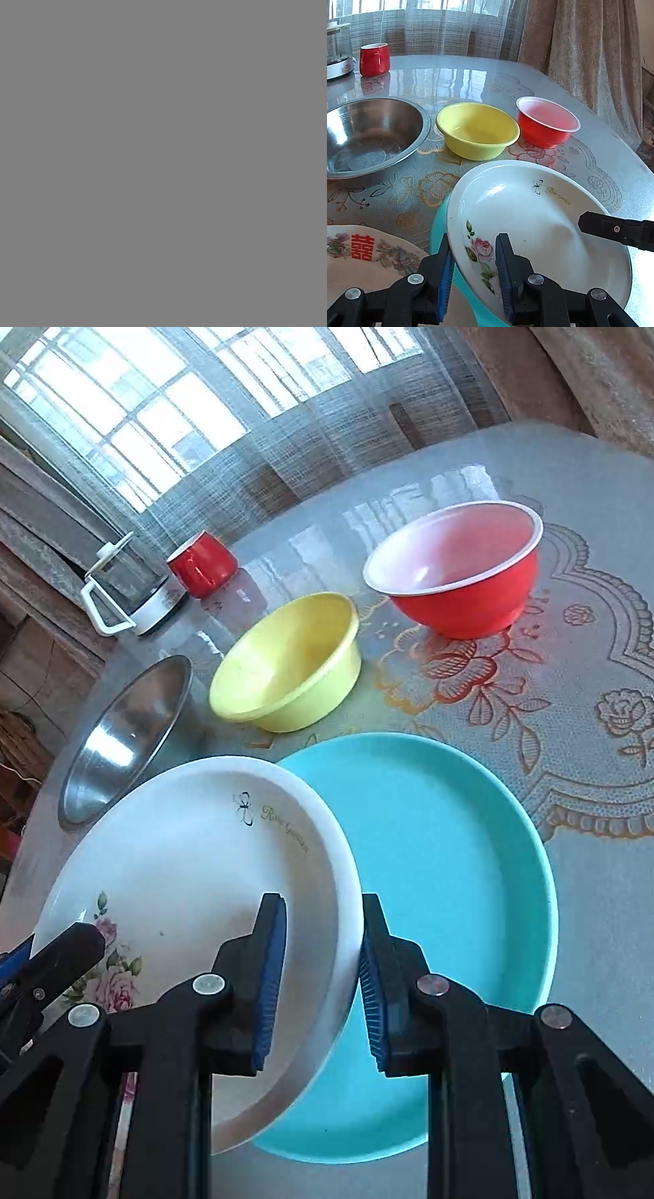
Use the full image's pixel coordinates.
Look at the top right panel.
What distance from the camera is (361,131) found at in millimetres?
264

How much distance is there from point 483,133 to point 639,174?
348mm

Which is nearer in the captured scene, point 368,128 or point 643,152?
point 368,128

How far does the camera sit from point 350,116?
24.9cm

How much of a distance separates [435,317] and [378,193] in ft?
0.62

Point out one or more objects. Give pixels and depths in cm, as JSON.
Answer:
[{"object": "rose plate", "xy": [531, 215], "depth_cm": 16.8}]

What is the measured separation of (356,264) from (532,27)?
108.8 cm

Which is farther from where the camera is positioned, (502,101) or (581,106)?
(581,106)

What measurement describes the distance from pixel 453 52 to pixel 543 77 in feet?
1.64

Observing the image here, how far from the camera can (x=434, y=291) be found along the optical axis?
0.07 m

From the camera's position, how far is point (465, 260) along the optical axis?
9.4 centimetres

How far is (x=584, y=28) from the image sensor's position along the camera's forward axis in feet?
2.55

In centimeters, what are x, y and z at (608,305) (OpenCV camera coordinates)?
(4.5, 5.0, 5.5)

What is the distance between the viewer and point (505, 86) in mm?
546

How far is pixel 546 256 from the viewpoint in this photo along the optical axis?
0.14 metres

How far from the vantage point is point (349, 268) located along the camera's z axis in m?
0.12

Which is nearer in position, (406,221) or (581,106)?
(406,221)

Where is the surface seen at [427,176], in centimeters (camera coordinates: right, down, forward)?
(-7.7, 1.5, 24.6)
